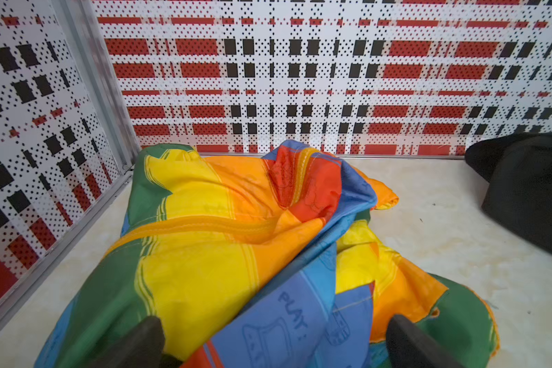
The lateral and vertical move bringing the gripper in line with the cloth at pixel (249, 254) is 1.2 cm left and 0.1 cm up.
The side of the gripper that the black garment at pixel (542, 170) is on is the right.
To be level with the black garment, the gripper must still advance 22.6 cm.
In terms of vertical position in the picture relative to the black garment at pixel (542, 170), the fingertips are further down.
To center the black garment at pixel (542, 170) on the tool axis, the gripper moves 36.3 cm right and 2.2 cm down.
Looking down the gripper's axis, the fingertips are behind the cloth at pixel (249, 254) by 4.4 cm.
